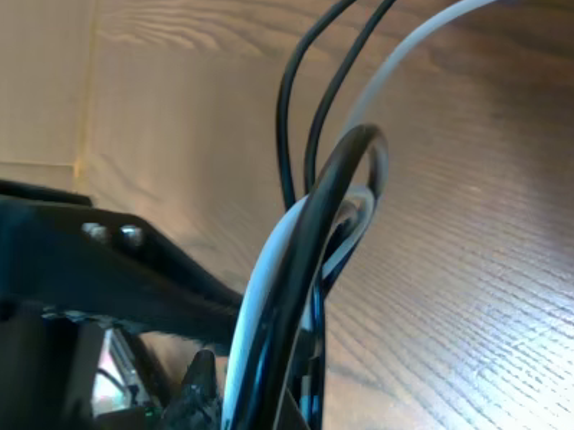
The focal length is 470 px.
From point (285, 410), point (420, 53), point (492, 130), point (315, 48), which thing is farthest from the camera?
point (315, 48)

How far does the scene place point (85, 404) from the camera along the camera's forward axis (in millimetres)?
143

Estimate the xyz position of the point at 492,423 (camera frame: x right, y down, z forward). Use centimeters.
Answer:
(9.7, 10.0, 23.5)

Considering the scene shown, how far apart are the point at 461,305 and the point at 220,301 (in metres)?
0.162

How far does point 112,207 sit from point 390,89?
550mm

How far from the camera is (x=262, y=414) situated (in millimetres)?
65

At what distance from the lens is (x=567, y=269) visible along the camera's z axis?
8.31 inches

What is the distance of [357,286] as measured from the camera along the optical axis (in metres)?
0.304

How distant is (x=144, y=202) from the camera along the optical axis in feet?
1.984

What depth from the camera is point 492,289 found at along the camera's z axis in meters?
0.236

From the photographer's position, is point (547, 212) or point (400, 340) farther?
point (400, 340)

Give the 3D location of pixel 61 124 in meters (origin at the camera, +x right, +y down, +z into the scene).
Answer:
(-0.435, -0.176, 0.853)

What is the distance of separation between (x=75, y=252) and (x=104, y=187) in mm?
717

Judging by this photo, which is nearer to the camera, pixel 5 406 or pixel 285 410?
pixel 285 410

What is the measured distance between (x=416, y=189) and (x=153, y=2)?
0.475 m

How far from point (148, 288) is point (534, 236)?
0.604 ft

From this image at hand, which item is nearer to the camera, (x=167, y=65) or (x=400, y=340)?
(x=400, y=340)

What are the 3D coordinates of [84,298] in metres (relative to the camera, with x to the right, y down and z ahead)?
(-0.046, 0.019, 0.099)

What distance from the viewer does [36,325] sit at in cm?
11.8

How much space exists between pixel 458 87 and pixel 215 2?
0.967 ft

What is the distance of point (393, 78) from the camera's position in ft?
0.932

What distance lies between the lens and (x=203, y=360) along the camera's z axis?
87 mm

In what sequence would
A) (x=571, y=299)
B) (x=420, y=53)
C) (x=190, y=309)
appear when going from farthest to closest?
(x=420, y=53)
(x=571, y=299)
(x=190, y=309)
